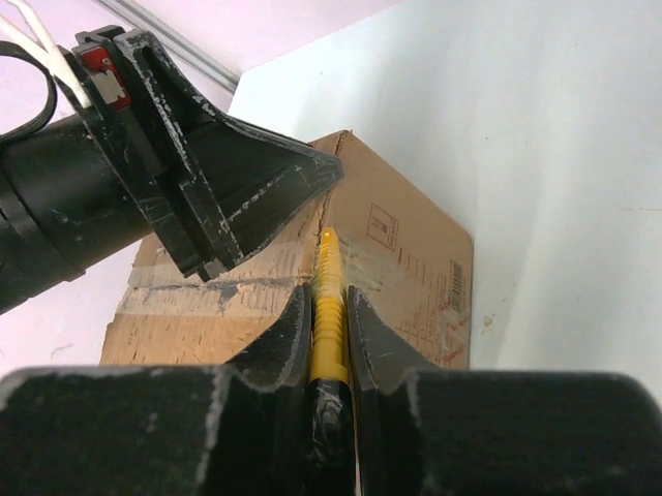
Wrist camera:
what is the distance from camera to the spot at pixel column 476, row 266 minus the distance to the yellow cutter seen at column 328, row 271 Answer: About 21.4 centimetres
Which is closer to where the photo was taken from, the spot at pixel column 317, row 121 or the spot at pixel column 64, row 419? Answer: The spot at pixel column 64, row 419
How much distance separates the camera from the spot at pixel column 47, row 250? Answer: About 15.1 centimetres
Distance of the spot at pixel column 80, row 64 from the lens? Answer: About 13.7 centimetres
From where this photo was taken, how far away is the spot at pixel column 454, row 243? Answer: About 33.4 centimetres
